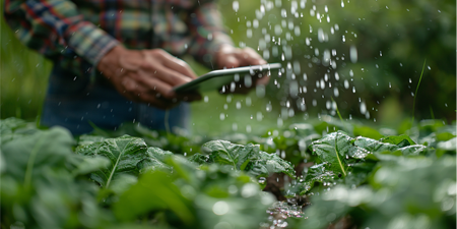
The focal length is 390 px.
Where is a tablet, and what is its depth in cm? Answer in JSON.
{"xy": [225, 77], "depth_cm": 79.3}
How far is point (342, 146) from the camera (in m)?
0.55
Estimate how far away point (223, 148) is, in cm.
56.9
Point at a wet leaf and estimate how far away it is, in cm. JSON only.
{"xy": [117, 158], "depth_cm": 54.3}
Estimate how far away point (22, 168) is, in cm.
41.5
